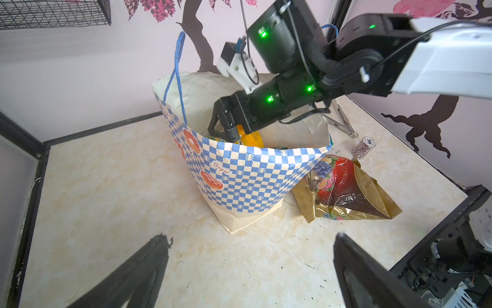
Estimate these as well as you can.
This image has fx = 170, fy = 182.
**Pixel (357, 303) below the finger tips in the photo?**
Yes.

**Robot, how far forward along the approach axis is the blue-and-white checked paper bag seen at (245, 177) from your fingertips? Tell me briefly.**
Estimated 15.7 cm.

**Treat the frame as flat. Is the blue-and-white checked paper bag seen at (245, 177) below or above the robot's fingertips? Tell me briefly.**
In the frame, the blue-and-white checked paper bag seen at (245, 177) is above the robot's fingertips.

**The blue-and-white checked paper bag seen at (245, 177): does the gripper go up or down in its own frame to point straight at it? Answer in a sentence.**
For pointing at the blue-and-white checked paper bag seen at (245, 177), the required vertical shift in the gripper frame is down.

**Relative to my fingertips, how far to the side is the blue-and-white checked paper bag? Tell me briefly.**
Roughly 0.4 cm left for the blue-and-white checked paper bag.

